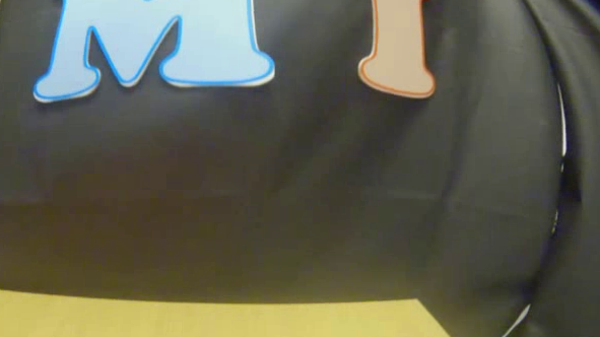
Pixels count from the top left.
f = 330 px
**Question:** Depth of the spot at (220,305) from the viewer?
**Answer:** Depth: 47.4 centimeters.

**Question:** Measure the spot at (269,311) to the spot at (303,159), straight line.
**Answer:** Roughly 27.7 centimeters in a straight line.

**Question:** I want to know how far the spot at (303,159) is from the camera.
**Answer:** 50.1 centimeters.

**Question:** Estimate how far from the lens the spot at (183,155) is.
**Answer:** Looks like 46.3 centimeters.

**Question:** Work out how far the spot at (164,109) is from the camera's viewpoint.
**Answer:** I'd estimate 45.0 centimeters.

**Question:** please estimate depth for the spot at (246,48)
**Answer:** 46.3 centimeters.

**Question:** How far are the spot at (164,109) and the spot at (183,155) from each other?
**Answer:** Roughly 8.6 centimeters.

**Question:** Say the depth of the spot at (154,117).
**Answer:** Looks like 44.8 centimeters.

